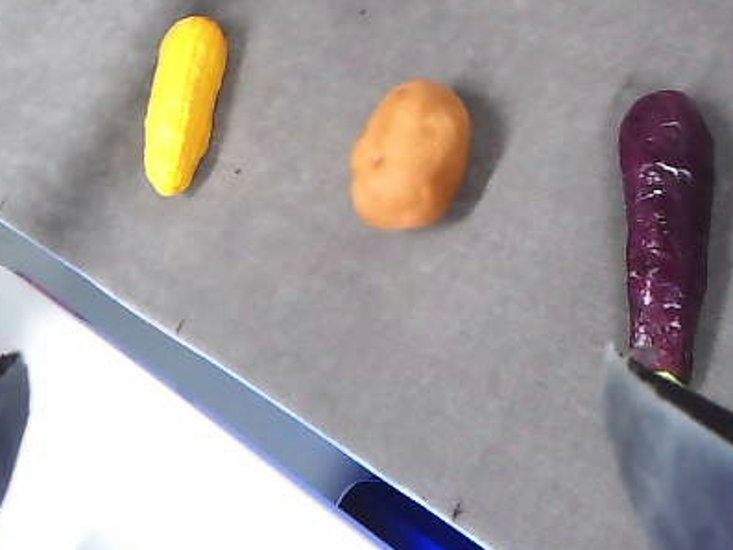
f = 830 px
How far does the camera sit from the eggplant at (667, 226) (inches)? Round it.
About 16 in.
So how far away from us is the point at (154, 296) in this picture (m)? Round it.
Roughly 0.56 m from the viewpoint.
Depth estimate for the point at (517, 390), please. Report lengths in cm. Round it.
It's roughly 45 cm from the lens.
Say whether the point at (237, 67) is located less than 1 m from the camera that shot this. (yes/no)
yes
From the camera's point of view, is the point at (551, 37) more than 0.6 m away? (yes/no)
no
